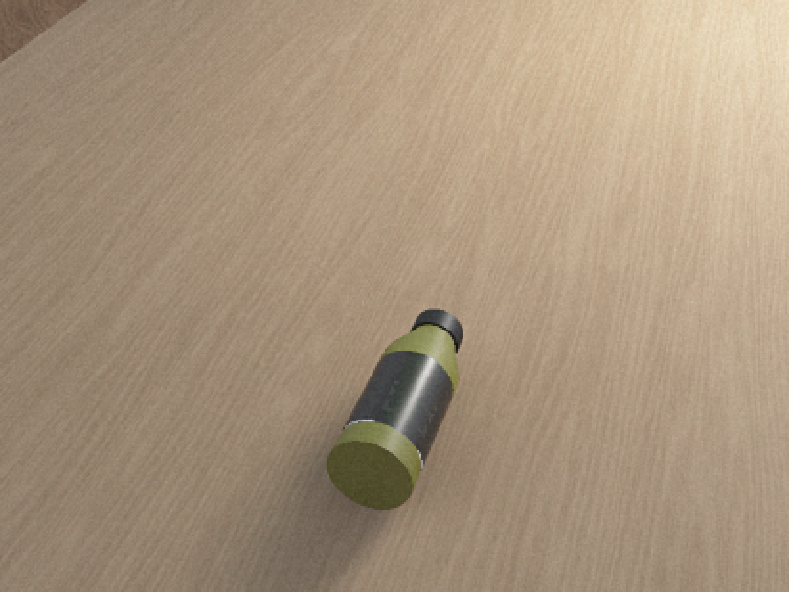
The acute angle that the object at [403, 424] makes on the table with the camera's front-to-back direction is 23 deg.
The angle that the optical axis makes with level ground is 34 deg.
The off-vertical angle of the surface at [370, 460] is 0 deg.
